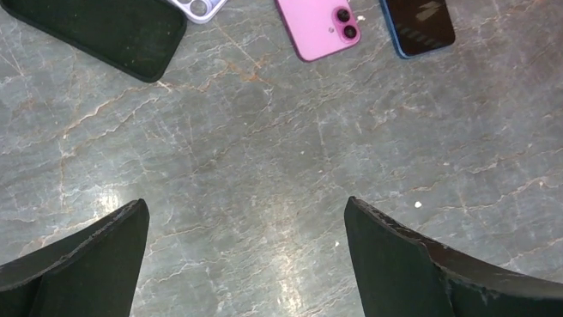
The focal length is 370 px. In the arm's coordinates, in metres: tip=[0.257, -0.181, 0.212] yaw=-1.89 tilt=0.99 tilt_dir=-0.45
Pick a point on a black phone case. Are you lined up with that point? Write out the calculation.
Black phone case: at (112, 20)
Going straight down, the gripper lands at: (208, 204)
Gap right in the image: about -0.089 m
Gap up in the image: about 0.168 m
Image right, in the arm's axes = (cos(yaw), sin(yaw)) = (cos(-1.89), sin(-1.89)) = (-0.314, -0.949)
Image up, in the arm's axes = (-sin(yaw), cos(yaw)) = (0.949, -0.314)
Move = gap right * image right + gap up * image up = -0.089 * (-0.314, -0.949) + 0.168 * (0.949, -0.314) = (0.187, 0.032) m
Goal = tip + move = (0.257, -0.181) + (0.187, 0.032) = (0.444, -0.149) m
Length of the move = sqrt(0.187^2 + 0.032^2) = 0.190 m
Lined up (within 0.02 m)? 0.190 >= 0.02, so no
